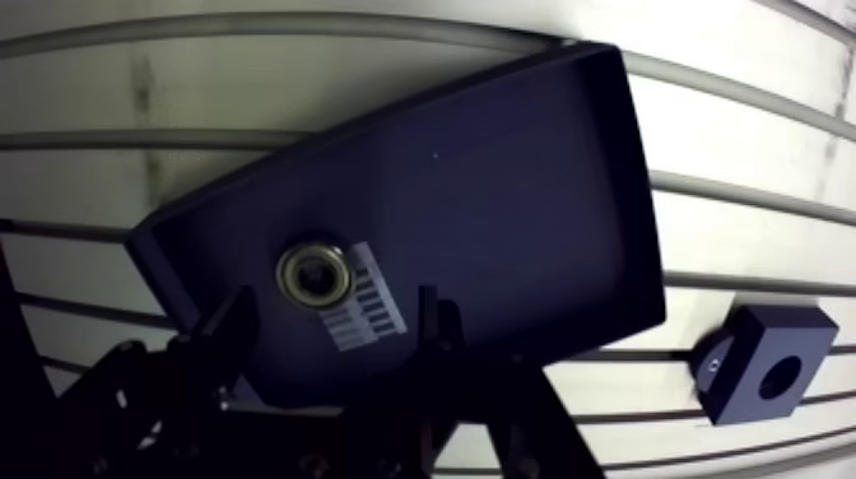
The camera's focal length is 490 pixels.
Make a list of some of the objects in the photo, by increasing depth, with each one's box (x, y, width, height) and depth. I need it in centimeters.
1. dark blue tray: [127, 43, 538, 363]; 20.0 cm
2. brass metal ring: [276, 243, 77, 68]; 21.2 cm
3. dark block with hole: [699, 304, 139, 121]; 22.2 cm

